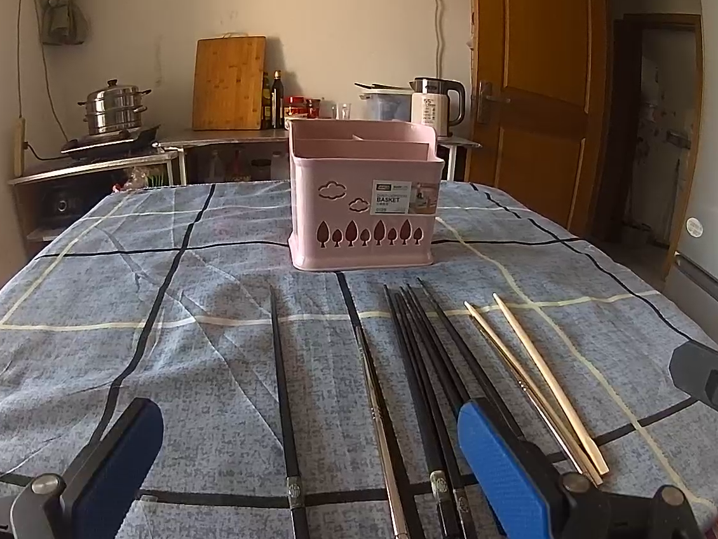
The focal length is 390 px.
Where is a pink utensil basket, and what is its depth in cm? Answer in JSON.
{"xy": [363, 194], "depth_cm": 35.9}
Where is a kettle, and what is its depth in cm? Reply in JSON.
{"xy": [438, 102], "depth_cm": 126.2}
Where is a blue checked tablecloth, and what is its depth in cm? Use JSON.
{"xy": [63, 344], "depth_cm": 26.7}
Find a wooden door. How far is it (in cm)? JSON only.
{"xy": [533, 58], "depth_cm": 125.9}
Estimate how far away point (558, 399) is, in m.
0.215
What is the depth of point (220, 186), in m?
0.680
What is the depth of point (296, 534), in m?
0.148
